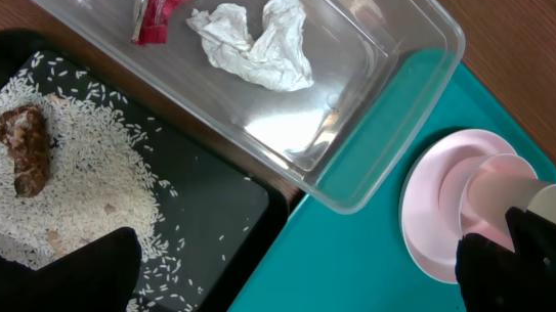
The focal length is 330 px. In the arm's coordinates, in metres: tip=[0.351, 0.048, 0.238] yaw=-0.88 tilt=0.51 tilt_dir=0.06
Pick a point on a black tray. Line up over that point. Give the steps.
Black tray: at (222, 205)
Going straight down, the gripper lands at: (222, 150)
Error right in the picture ≈ 0.000 m
Error up in the picture ≈ -0.055 m
Picture right, in the arm's axes = (cos(yaw), sin(yaw)) = (cos(-0.88), sin(-0.88)) = (0.637, -0.771)
Picture up, in the arm's axes = (-sin(yaw), cos(yaw)) = (0.771, 0.637)
Move = error right · picture right + error up · picture up = 0.000 · (0.637, -0.771) + (-0.055) · (0.771, 0.637) = (-0.042, -0.035) m
Goal = tip + move = (0.351, 0.048) + (-0.042, -0.035) = (0.309, 0.013) m
Length of the move = √((-0.042)² + (-0.035)²) = 0.055 m
Lined up before the move (within 0.02 m)? 0.055 ≥ 0.02, so no
